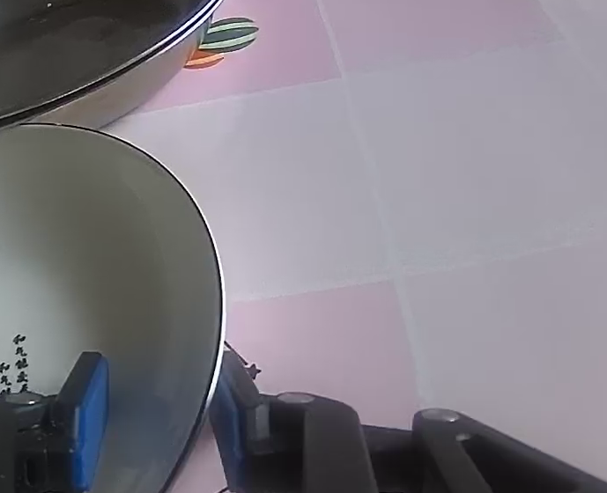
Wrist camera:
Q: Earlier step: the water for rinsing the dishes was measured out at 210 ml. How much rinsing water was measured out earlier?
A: The rinsing water measured out earlier was 210 ml.
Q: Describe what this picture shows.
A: A gripper with blue pads holds the edge of a pale, dark-rimmed dish with Chinese writing, beside another vessel with a dark inside, over a pink and white checked surface.
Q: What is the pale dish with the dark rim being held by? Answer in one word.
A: Gripper
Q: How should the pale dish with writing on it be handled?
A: Hold it firmly but gently by the rim and keep it level, since it could chip or break if it is dropped.
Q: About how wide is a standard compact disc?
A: A standard compact disc is about 12 centimetres across.
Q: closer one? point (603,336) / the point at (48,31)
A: point (603,336)
